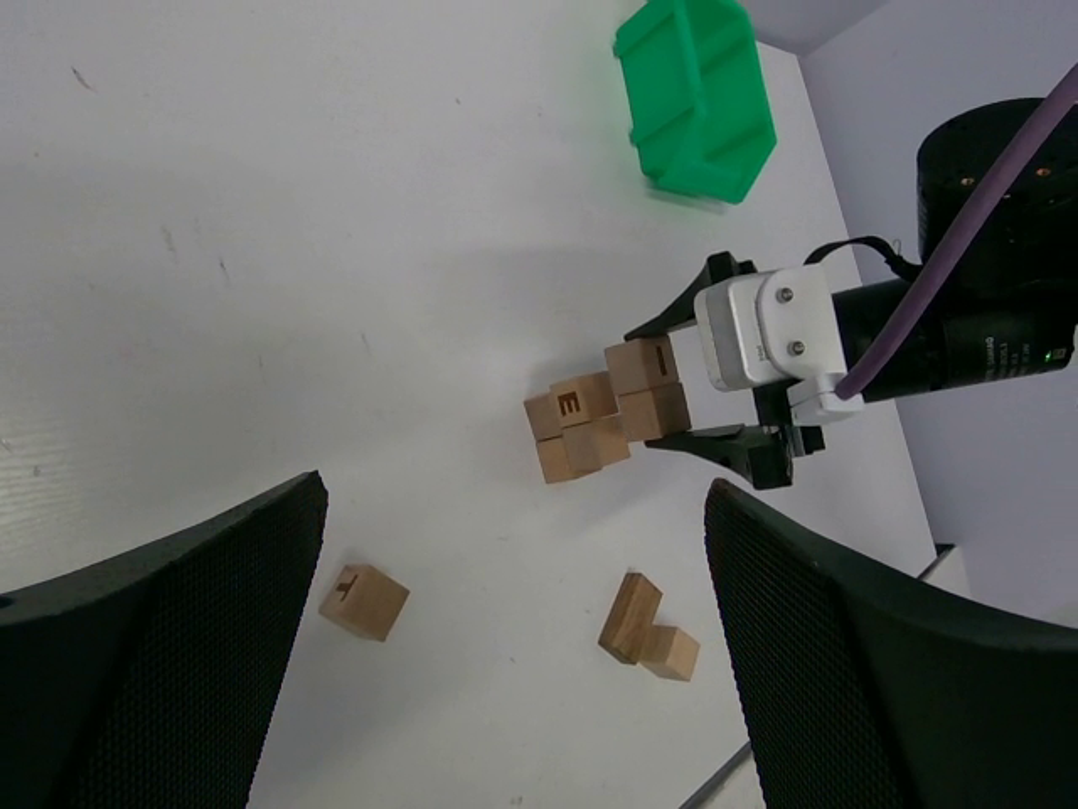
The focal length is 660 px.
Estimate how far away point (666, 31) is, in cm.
57.4
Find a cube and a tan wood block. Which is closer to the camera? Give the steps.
Cube: at (581, 396), depth ≈ 42.3 cm
Tan wood block: at (642, 363), depth ≈ 38.4 cm
Comparison: 38.4 < 42.3
Closer: tan wood block
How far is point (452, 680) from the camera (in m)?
0.394
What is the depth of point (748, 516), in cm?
11.8
